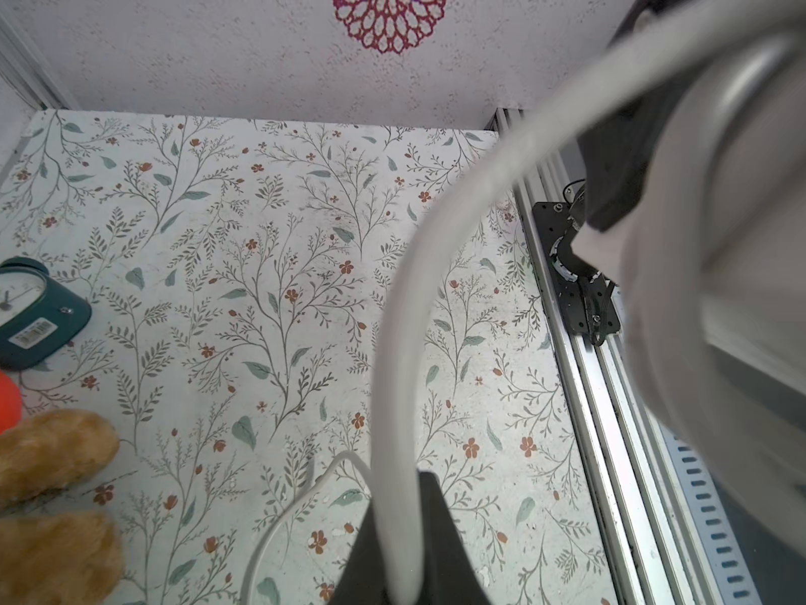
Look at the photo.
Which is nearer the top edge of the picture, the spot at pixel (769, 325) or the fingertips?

the spot at pixel (769, 325)

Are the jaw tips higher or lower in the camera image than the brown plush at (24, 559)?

higher

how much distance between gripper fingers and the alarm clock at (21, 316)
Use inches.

16.9

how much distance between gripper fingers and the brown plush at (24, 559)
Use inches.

13.1

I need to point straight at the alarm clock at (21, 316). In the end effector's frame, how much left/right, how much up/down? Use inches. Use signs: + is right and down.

[-14.5, 2.7]

